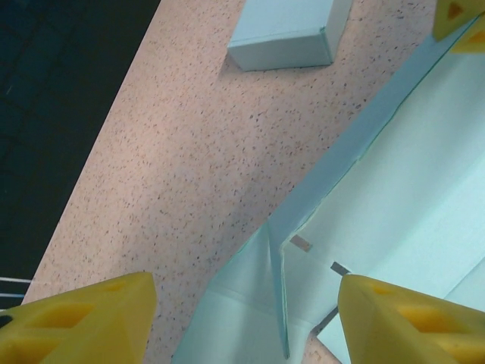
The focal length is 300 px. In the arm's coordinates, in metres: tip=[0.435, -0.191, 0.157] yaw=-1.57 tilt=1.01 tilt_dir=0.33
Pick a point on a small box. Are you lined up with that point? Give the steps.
Small box: at (286, 33)
Spot straight below the gripper: (340, 310)
Offset right in the picture ≈ -0.008 m
Offset up in the picture ≈ 0.233 m
Picture right, in the arm's axes = (cos(yaw), sin(yaw)) = (cos(-1.57), sin(-1.57)) = (0.001, -1.000)
Picture up, in the arm's axes = (-sin(yaw), cos(yaw)) = (1.000, 0.001)
Move = offset right * picture right + offset up * picture up = -0.008 * (0.001, -1.000) + 0.233 * (1.000, 0.001) = (0.233, 0.008) m
Goal = tip + move = (0.435, -0.191) + (0.233, 0.008) = (0.668, -0.183) m
Length of the move = sqrt(0.233^2 + 0.008^2) = 0.233 m
Lined up (within 0.02 m)? 0.233 >= 0.02, so no
